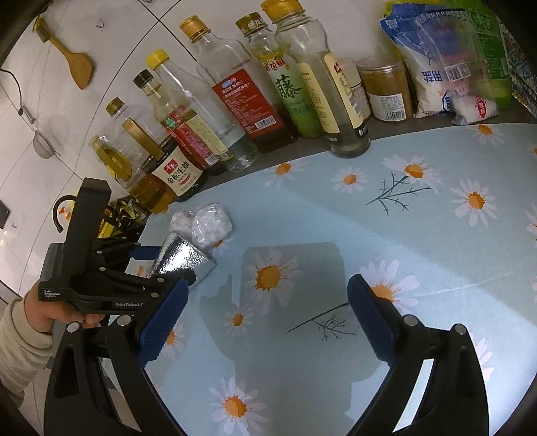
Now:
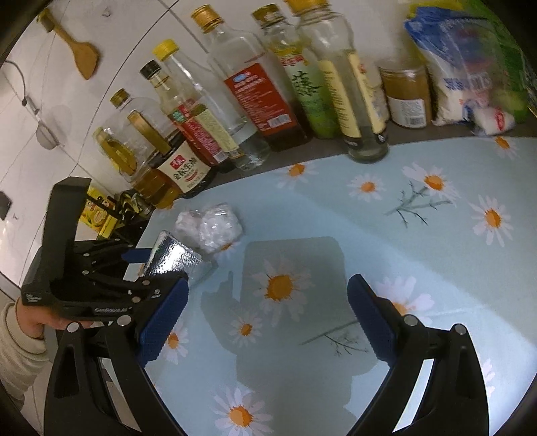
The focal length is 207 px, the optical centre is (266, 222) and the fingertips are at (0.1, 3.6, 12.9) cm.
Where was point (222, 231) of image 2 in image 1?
[213, 228]
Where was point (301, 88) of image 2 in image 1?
[284, 91]
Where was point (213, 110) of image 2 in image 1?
[203, 116]
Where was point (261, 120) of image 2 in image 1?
[248, 123]
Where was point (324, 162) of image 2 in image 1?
[309, 160]
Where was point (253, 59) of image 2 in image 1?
[239, 65]
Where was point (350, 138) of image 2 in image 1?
[330, 134]
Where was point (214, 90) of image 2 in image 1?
[203, 96]
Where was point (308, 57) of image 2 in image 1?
[288, 61]
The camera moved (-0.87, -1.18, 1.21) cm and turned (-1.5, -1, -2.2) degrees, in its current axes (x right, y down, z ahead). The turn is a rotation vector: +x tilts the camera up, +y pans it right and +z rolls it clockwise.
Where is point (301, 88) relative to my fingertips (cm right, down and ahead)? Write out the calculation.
Same point in image 1: (284, 91)
Lens distortion: too large to triangulate
Estimated depth ≈ 21.8 cm
Right of the camera ≈ 4.5 cm
Down from the camera ≈ -16.9 cm
Offset = (right, down, depth) - fingertips = (4.5, -16.9, 21.8) - (0.1, 3.6, 12.9) = (4.4, -20.5, 8.9) cm
Would the fingertips close on that exact spot? no
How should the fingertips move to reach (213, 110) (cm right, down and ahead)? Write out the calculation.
Same point in image 1: (203, 116)
Lens distortion: too large to triangulate
Estimated depth ≈ 24.2 cm
Right of the camera ≈ -7.0 cm
Down from the camera ≈ -15.0 cm
Offset = (right, down, depth) - fingertips = (-7.0, -15.0, 24.2) - (0.1, 3.6, 12.9) = (-7.1, -18.6, 11.3) cm
Would the fingertips close on that exact spot? no
